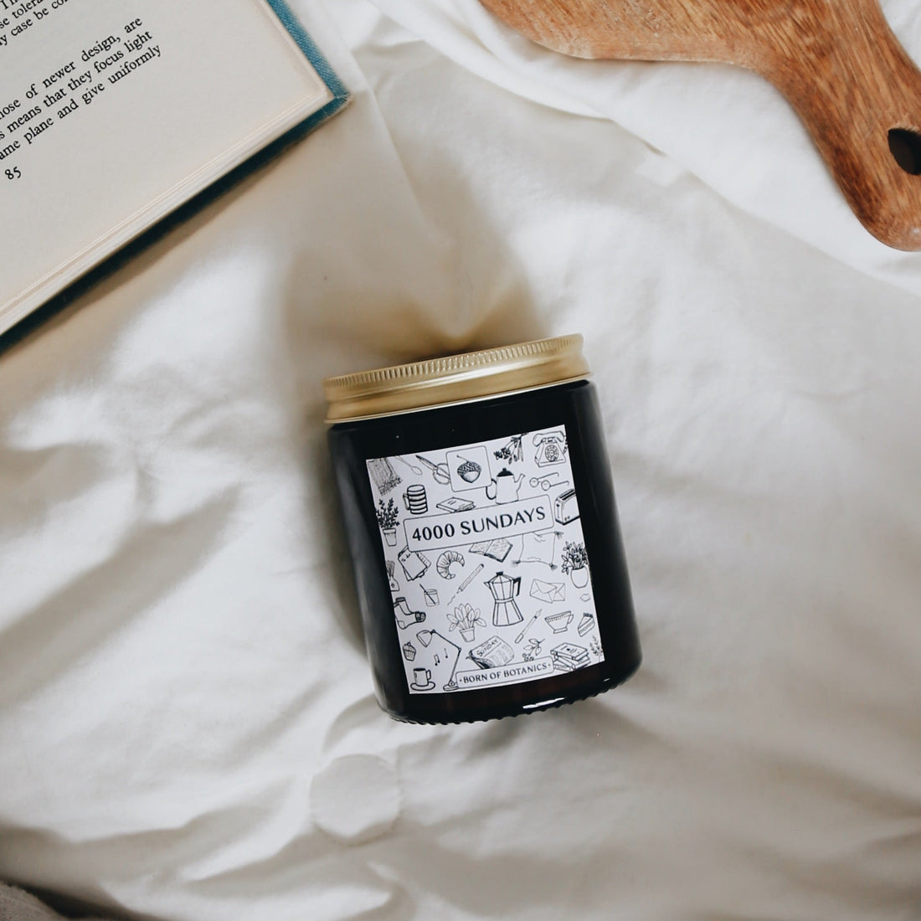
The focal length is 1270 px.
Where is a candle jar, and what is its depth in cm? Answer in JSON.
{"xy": [481, 532], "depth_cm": 30.2}
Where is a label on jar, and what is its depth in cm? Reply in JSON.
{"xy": [486, 563], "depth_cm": 30.2}
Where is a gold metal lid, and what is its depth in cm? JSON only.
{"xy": [456, 378], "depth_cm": 30.3}
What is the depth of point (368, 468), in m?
0.309
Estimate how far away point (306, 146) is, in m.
0.352
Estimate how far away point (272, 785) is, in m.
0.359
